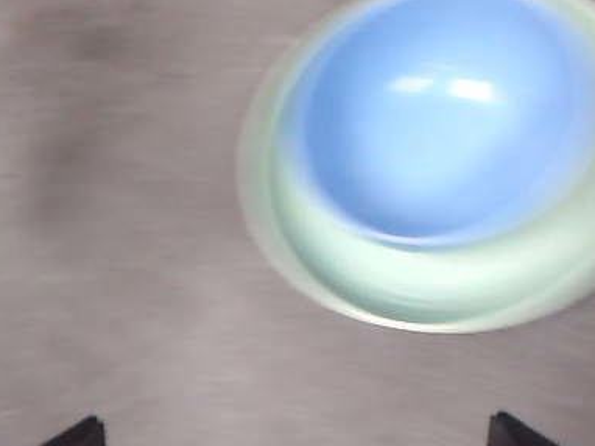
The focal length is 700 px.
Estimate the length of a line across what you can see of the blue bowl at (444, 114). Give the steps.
Physical size ≈ 13.5 cm
Edges: (345, 221), (543, 4)
Size in the image = √((543 - 345)² + (221 - 4)²) = 294 px
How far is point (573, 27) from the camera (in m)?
0.36
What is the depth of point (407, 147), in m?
0.38
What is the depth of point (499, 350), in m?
0.33
